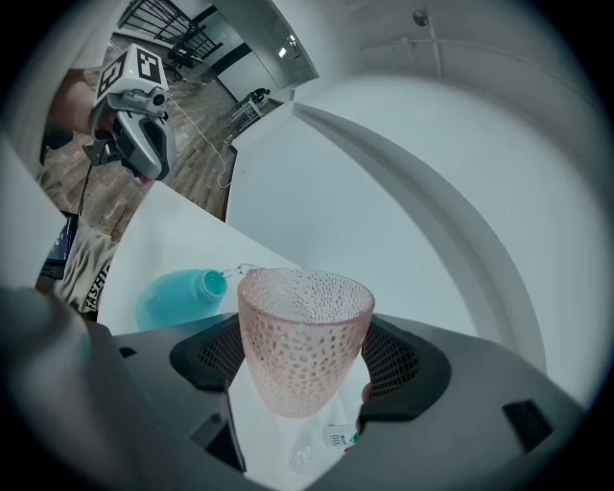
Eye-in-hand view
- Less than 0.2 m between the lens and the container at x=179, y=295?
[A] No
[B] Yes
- [B] Yes
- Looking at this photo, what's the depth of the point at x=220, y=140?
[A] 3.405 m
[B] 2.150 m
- [B] 2.150 m
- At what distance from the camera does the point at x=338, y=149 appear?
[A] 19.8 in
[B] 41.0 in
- [B] 41.0 in
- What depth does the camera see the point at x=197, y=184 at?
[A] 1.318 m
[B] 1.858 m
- [A] 1.318 m
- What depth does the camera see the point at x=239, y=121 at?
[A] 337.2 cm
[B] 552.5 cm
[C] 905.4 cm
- [A] 337.2 cm
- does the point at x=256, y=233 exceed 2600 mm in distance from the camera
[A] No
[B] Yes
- [A] No
